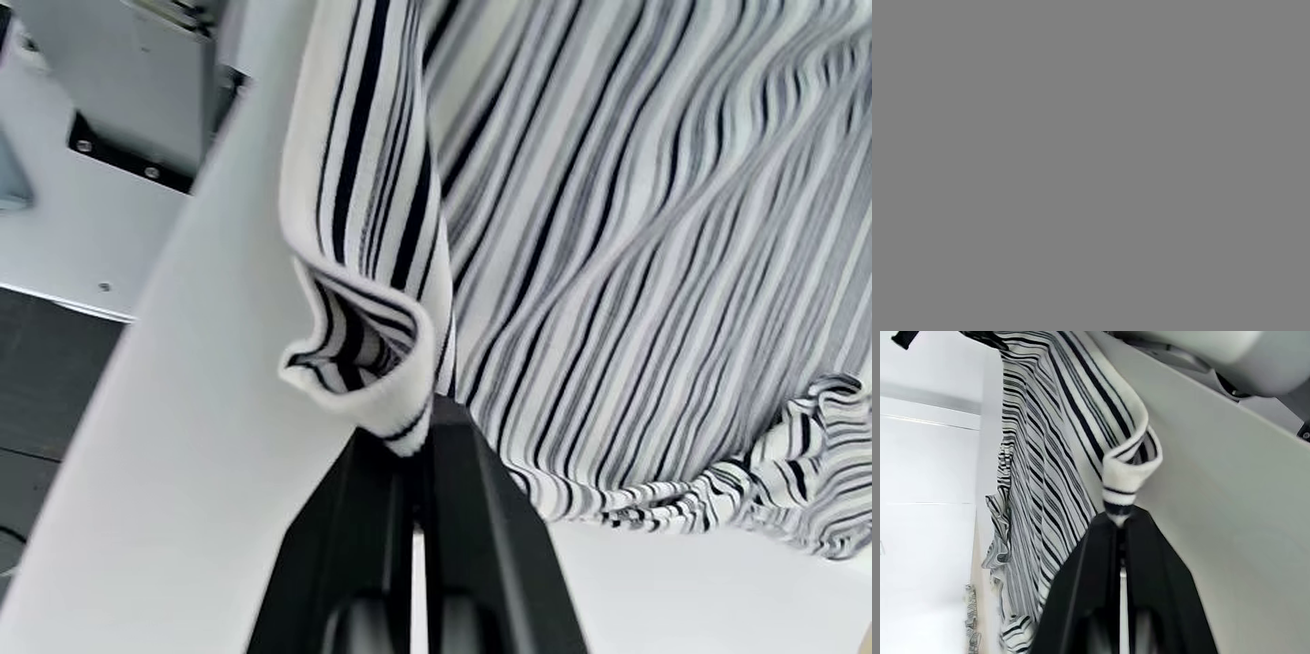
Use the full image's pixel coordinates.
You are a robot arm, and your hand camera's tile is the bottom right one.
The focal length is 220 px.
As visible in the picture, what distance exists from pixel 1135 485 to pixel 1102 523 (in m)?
0.017

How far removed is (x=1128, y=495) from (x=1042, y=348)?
16.8 centimetres

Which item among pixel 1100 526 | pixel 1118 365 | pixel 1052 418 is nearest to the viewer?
pixel 1100 526

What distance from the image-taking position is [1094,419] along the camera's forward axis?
4.59 inches

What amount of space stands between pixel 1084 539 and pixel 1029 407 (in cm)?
21.5

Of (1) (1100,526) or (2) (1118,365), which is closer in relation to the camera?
(1) (1100,526)

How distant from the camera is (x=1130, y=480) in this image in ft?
0.241

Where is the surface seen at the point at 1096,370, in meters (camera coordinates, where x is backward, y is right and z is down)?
(-0.119, 0.001, -0.064)

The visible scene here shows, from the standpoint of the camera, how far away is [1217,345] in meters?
0.094

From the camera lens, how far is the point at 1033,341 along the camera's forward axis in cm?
18.6

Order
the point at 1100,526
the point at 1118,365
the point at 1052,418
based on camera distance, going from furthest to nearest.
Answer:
the point at 1052,418 > the point at 1118,365 > the point at 1100,526

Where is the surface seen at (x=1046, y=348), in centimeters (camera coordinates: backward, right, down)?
(-17.7, -3.7, -11.1)

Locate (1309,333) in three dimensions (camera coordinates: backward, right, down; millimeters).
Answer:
(-85, 89, -66)

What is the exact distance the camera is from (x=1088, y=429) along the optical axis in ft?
0.390

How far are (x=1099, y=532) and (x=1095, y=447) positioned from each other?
0.187 ft

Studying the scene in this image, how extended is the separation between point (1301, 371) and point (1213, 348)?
0.043 meters

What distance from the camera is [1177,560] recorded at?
0.061m

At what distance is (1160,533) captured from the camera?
6.7 centimetres

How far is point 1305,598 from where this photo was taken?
6.4 centimetres

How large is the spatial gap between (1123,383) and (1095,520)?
7.3cm

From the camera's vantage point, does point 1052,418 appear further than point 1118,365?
Yes

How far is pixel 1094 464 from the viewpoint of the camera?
112 millimetres
